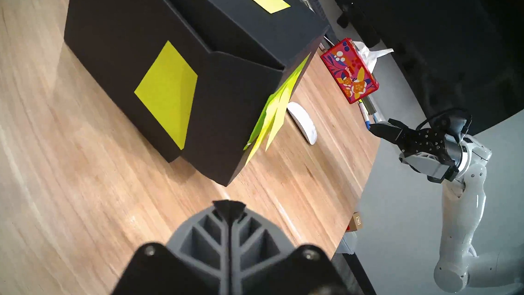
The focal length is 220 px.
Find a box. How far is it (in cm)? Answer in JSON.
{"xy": [342, 60], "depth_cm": 81.4}
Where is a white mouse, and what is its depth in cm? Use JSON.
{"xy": [297, 111], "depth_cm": 52.5}
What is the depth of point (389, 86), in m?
1.092
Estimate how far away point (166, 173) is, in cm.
27.5
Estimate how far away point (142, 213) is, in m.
0.239
